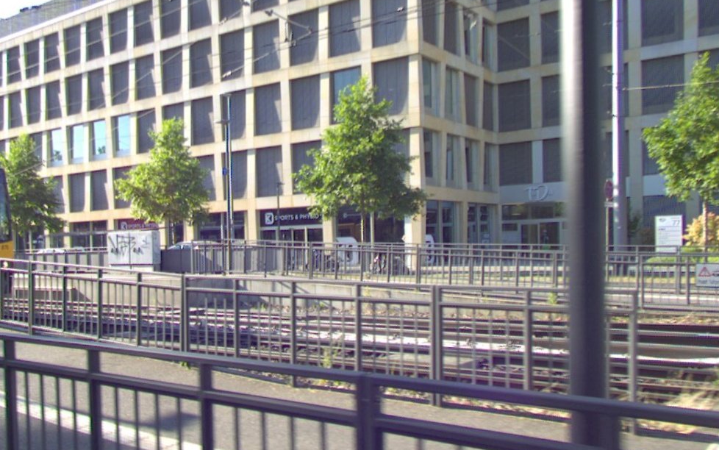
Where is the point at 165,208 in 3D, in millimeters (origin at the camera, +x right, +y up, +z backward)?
(-10410, 885, -38526)

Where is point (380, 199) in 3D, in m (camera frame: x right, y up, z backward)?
(0.85, 1.12, -34.79)

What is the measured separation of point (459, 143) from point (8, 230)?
31.8 m

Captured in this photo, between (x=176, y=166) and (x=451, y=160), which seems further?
(x=451, y=160)

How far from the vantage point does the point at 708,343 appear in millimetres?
10724

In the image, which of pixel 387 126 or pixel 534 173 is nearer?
pixel 387 126

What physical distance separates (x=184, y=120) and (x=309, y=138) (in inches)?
410

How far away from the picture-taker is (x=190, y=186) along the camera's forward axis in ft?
125

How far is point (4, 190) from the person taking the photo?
597 inches

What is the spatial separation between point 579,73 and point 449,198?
40.6 m

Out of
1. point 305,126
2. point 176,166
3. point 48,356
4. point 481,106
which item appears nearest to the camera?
point 48,356

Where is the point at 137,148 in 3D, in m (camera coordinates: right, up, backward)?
(-15.85, 5.38, -50.97)

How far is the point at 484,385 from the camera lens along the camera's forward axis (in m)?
7.59

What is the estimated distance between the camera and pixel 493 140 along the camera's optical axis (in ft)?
159

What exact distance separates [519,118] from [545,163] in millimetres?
3234

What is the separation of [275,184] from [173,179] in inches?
308

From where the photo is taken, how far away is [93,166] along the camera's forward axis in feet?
174

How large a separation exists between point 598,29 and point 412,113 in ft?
125

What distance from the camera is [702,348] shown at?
10.8 meters

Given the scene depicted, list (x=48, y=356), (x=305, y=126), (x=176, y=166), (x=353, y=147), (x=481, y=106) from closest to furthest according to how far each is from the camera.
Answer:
1. (x=48, y=356)
2. (x=353, y=147)
3. (x=176, y=166)
4. (x=305, y=126)
5. (x=481, y=106)

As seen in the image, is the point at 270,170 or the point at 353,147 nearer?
the point at 353,147

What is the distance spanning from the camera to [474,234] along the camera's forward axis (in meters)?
50.0

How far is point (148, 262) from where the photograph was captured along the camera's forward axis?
77.3 ft
